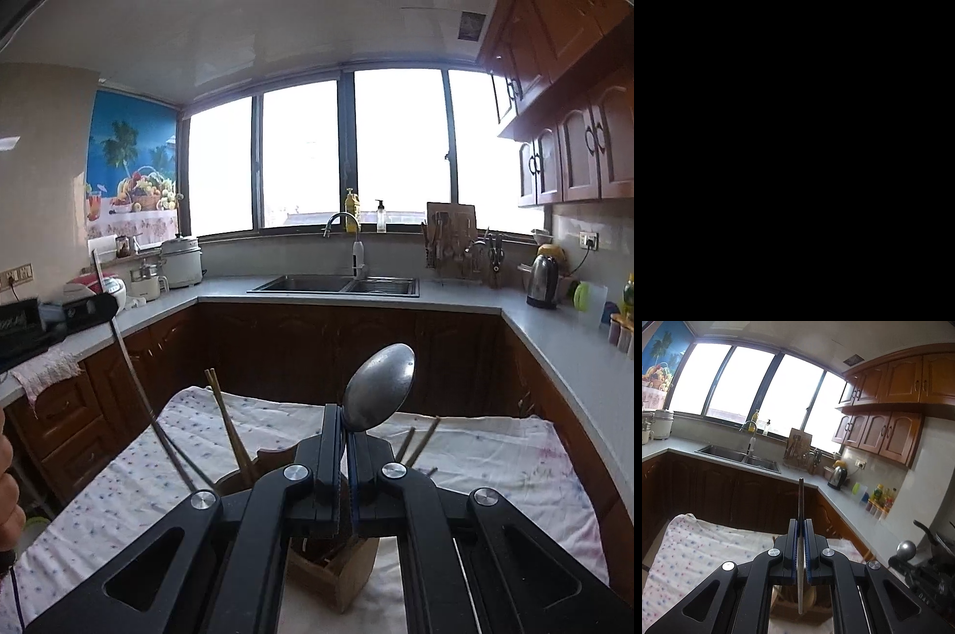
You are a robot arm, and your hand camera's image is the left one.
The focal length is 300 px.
From this vantage point, how far off is the cloth at x=479, y=468? -> Roughly 14.9 inches
From this vantage point, how far off is the wall outlet at x=589, y=240? -> Roughly 39.2 inches
From this vantage point, how far off is pixel x=333, y=381? -> Roughly 54.6 inches
From this vantage point, how far off is the steel spoon at x=382, y=388? -> Roughly 3.8 inches
From this vantage point, how far off is the wooden utensil holder at x=333, y=571? -> Roughly 6.7 inches
From this vantage point, how far off is pixel x=202, y=259? -> Roughly 85.0 inches
Pixel x=271, y=343 is it farther from camera than pixel x=132, y=517? Return a boolean. -> True
Would you say pixel x=109, y=306 sits under 3 inches away from the camera? Return a boolean. -> False
